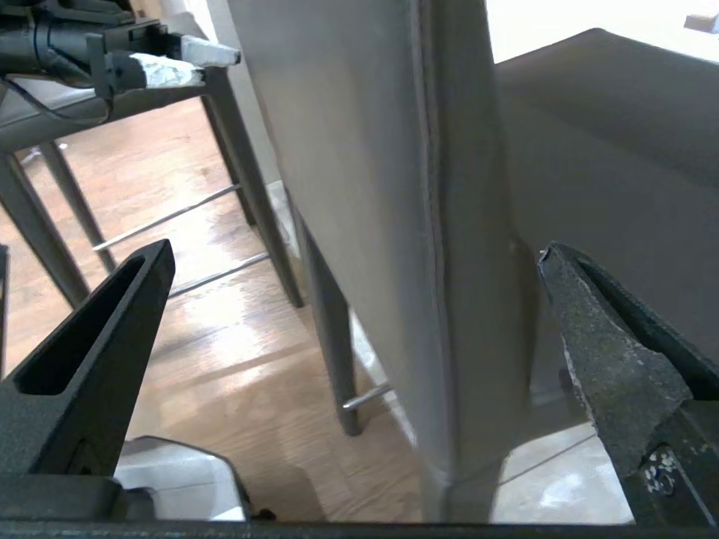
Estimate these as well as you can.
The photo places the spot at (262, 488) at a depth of 789 mm.
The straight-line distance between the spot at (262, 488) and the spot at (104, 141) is 1755 mm.
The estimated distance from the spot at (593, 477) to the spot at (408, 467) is 274 mm.
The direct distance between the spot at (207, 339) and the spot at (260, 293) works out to 166 mm.
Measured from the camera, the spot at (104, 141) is 1968 mm away.
